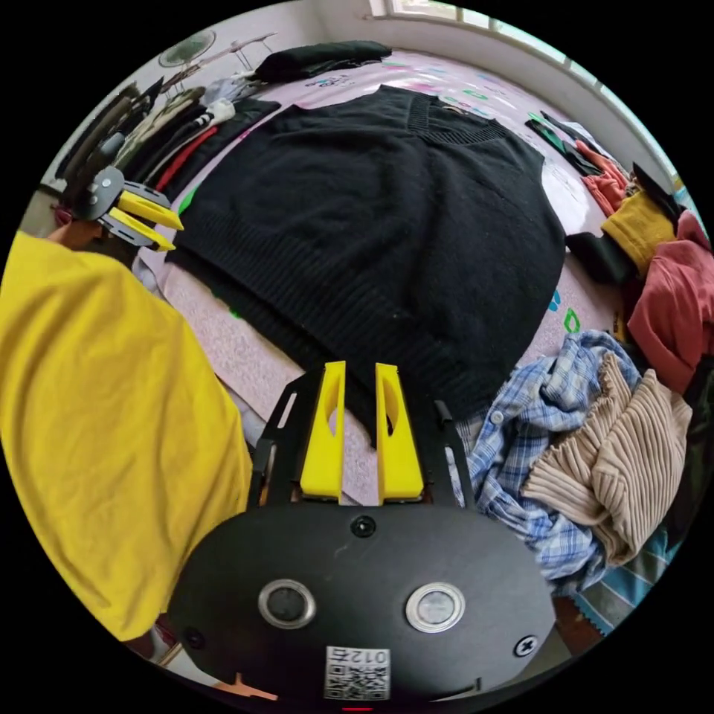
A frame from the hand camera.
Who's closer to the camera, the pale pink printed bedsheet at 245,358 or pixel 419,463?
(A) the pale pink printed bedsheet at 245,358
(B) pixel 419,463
B
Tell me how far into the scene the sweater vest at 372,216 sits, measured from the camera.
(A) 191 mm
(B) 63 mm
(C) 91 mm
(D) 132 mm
A
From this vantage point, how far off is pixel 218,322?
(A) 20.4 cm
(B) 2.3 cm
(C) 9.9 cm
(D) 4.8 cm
A
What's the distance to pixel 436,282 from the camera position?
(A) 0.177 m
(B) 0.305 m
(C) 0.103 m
A
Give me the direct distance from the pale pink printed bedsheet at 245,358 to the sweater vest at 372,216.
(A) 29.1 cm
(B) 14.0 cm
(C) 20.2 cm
C
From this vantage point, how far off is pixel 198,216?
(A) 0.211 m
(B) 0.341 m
A
